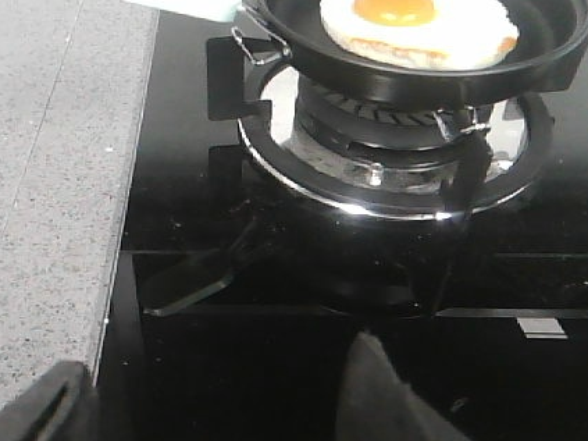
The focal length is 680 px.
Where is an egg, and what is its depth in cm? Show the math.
Location: (412, 20)
Edges: (321, 15), (515, 25)
Apparent span = √((515 − 321)² + (25 − 15)²) = 194 px
True span ≈ 9.6 cm
Distance from the camera = focal length × true span ÷ apparent span = 680 × 9.6 ÷ 194 = 33.6 cm
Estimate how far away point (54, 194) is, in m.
0.369
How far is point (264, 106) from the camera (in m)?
0.386
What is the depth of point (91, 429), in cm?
11.2
